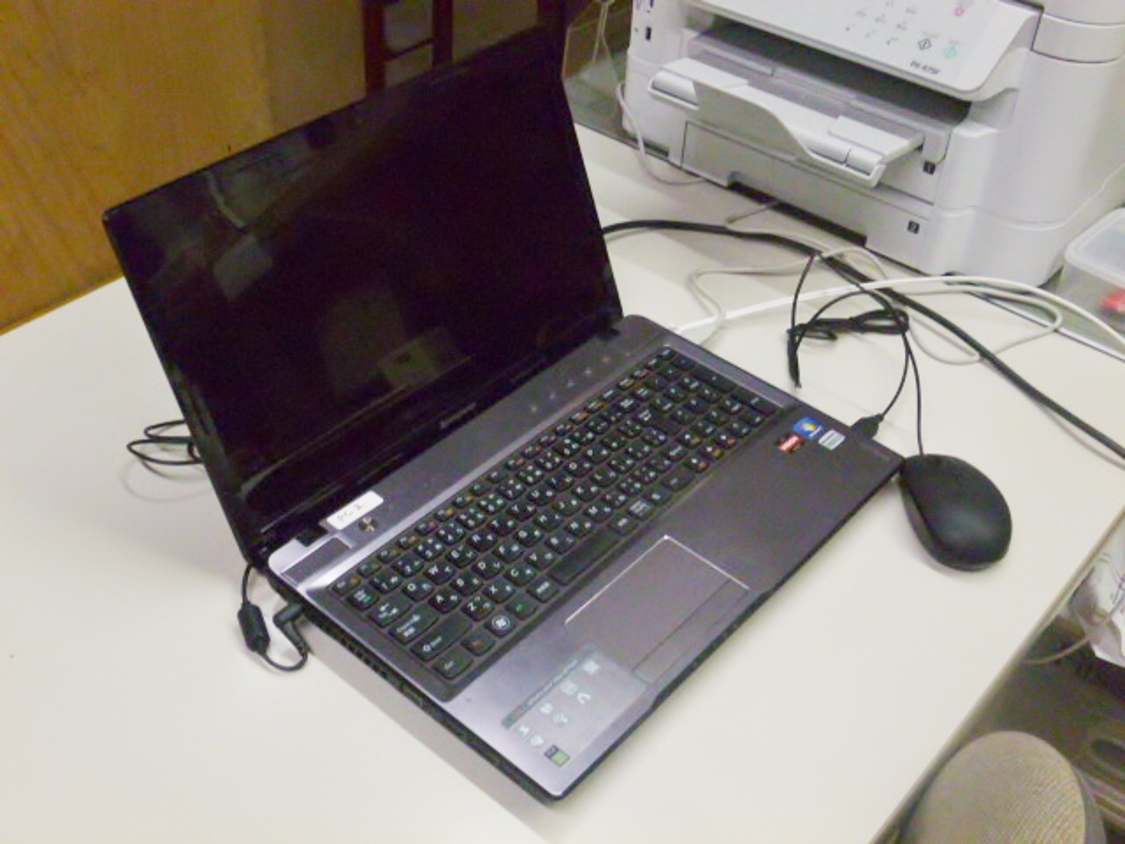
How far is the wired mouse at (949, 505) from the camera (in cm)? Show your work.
Opposite edges: (956, 457), (956, 570)
Real size ≈ 7.8 cm
Size in pixels = 570 − 457 = 113 px
Focal length ≈ 1270 px
Depth = focal length × real size / size in pixels = 1270 × 7.8 / 113 = 87.7 cm
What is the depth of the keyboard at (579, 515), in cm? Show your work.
Opposite edges: (388, 637), (732, 382)
Real size ≈ 29.2 cm
Size in pixels = √((732 − 388)² + (637 − 382)²) = 428 px
Depth = focal length × real size / size in pixels = 1270 × 29.2 / 428 = 86.6 cm
